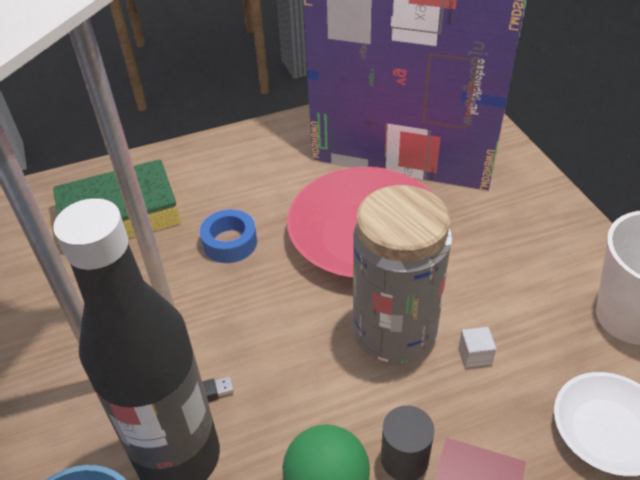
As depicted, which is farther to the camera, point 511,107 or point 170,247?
point 511,107

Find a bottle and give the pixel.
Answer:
(137, 351)

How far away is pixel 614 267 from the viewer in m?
0.497

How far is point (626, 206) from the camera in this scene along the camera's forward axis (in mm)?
1746

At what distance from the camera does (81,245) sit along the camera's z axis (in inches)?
12.18

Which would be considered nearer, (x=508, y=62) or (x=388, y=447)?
(x=388, y=447)

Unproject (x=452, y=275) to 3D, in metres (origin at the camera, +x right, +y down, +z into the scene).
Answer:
(0.114, 0.031, 0.591)

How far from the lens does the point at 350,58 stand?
605 mm

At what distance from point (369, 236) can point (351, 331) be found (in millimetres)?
133

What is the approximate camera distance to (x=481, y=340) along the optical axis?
0.519m

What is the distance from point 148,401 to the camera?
0.380 meters

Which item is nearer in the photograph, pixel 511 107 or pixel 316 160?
pixel 316 160

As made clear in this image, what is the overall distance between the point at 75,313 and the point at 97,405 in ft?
0.308

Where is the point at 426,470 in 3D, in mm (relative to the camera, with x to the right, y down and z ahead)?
(73, 158, 470)

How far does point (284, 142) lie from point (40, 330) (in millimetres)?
307

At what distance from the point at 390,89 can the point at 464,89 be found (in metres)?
0.066

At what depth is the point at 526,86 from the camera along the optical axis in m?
2.126

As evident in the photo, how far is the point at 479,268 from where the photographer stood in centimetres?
59.6
